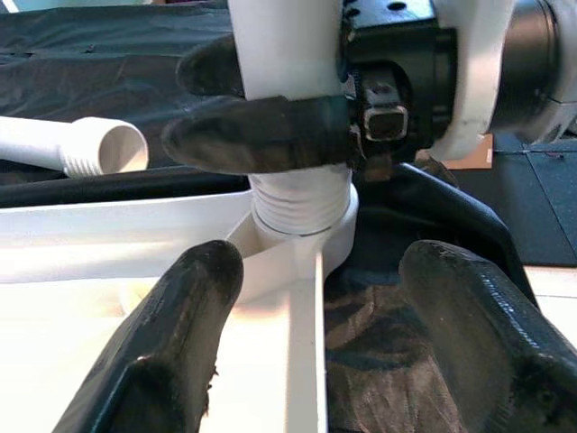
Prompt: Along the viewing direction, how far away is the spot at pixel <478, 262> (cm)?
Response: 7.6 centimetres

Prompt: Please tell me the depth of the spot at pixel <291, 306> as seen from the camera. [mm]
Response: 181 millimetres

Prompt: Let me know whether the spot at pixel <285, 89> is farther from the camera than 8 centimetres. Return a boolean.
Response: True

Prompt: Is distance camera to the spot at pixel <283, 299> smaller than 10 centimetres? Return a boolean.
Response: False

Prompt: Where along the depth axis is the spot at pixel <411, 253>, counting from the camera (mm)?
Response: 98 millimetres

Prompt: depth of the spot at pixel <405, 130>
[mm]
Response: 118 millimetres

